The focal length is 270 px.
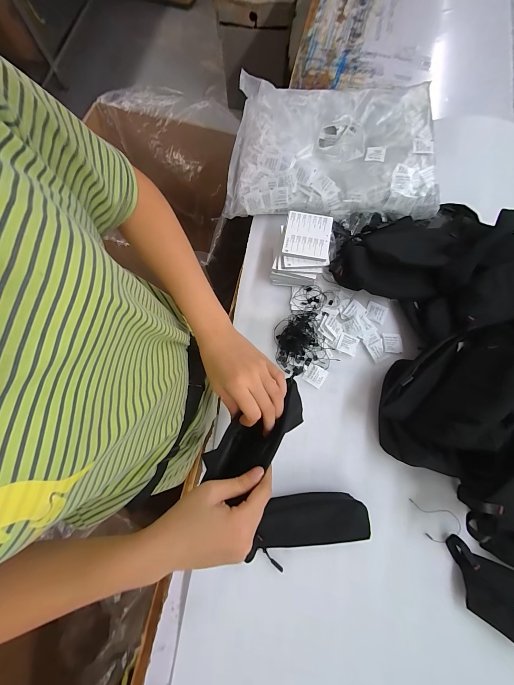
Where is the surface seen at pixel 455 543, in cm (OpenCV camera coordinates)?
(33.4, 33.8, 45.7)

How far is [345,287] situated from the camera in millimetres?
573

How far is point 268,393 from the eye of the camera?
311mm

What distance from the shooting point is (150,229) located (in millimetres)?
329

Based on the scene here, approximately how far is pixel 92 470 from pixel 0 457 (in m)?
0.06

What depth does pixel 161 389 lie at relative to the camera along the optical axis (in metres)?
0.29

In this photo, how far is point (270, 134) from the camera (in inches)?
23.34

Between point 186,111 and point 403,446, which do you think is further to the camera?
point 186,111

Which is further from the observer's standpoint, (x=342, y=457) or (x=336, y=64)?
(x=336, y=64)

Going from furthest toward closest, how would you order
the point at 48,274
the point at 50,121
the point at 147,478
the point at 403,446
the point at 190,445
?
the point at 403,446 > the point at 190,445 > the point at 147,478 > the point at 50,121 > the point at 48,274

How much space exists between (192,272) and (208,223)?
977 millimetres

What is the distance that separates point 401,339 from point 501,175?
2.543ft

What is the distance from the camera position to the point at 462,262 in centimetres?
51.6

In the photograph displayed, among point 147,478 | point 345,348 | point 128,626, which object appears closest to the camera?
point 147,478

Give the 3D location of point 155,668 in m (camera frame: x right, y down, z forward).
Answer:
(-0.159, 0.512, 0.427)

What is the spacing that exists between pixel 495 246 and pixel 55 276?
0.69m

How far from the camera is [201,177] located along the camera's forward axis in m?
1.06

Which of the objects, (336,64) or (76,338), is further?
(336,64)

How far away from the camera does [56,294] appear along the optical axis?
6.91 inches

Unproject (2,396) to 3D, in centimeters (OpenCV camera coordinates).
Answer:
(-14.9, 3.2, 15.9)

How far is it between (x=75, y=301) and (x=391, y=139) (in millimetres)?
753

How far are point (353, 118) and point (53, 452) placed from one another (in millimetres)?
822

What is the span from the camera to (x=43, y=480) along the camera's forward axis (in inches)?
6.81
